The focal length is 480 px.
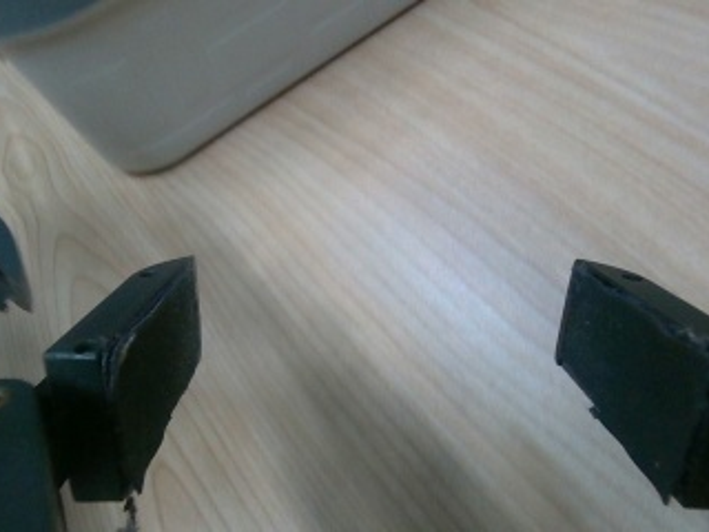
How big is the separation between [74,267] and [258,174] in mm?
84

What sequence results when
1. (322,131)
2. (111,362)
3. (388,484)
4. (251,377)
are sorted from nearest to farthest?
1. (111,362)
2. (388,484)
3. (251,377)
4. (322,131)

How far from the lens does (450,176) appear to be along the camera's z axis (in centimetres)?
18.0

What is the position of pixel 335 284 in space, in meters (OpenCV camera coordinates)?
(-0.007, 0.006, 0.164)

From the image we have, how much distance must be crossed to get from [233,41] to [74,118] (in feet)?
0.23

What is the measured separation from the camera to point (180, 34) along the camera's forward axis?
0.17 m

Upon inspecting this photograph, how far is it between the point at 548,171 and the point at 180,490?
158 mm

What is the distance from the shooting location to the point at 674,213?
155 millimetres

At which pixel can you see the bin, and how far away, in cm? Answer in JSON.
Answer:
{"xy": [193, 67], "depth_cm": 18.5}

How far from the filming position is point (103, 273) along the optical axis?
0.19m

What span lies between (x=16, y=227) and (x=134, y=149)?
2.76 inches

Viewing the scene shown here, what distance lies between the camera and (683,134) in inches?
6.72

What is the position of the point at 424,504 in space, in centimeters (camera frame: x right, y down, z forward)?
(1.8, 6.1, 12.4)

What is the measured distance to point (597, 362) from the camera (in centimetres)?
8.6

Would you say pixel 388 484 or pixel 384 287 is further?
pixel 384 287

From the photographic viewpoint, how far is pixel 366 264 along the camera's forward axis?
0.544 ft

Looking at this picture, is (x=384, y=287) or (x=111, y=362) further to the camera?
(x=384, y=287)

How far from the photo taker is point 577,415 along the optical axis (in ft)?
0.42
